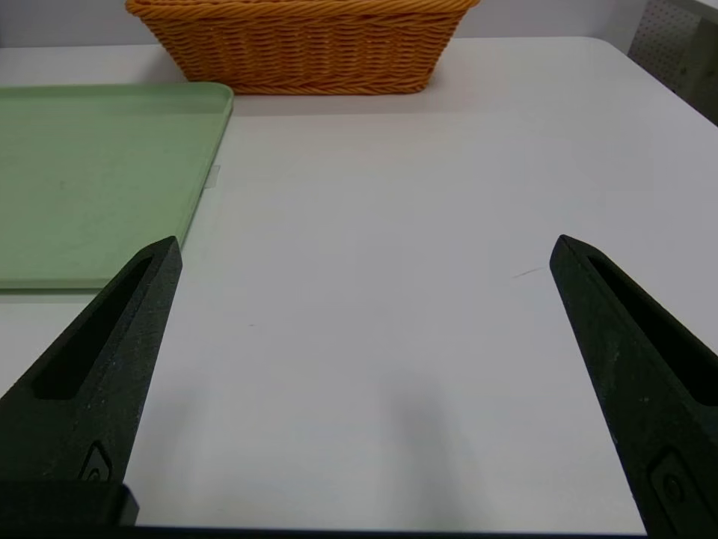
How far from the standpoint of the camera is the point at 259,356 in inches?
9.00

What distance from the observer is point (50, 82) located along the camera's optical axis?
47.3 centimetres

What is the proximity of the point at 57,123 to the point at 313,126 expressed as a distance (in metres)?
0.222

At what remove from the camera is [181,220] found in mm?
304

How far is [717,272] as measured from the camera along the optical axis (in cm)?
28.1

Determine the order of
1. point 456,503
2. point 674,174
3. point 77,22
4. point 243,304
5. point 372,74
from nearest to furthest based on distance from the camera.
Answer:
point 456,503 < point 243,304 < point 674,174 < point 372,74 < point 77,22

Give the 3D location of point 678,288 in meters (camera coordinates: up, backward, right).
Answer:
(-0.010, -0.271, 0.170)

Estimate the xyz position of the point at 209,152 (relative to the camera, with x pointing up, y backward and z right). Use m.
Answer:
(0.088, -0.359, -0.113)

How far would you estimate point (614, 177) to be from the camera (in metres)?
0.353

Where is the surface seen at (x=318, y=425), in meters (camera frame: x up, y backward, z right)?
(-0.066, -0.203, -0.017)

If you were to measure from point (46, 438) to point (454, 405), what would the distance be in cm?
17.6

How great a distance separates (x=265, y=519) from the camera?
174mm

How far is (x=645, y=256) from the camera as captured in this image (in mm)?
290

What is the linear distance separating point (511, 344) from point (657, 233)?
0.456ft

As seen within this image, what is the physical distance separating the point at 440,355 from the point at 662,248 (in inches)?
6.35

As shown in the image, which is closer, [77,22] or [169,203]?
[169,203]

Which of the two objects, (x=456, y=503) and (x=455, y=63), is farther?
(x=455, y=63)

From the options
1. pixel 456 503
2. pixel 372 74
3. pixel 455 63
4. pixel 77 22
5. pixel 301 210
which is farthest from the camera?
pixel 77 22

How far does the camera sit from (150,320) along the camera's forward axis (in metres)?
0.096

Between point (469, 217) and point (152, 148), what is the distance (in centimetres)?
24.6

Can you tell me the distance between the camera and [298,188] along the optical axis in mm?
336

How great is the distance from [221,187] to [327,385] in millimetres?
181

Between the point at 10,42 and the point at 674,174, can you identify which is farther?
the point at 10,42
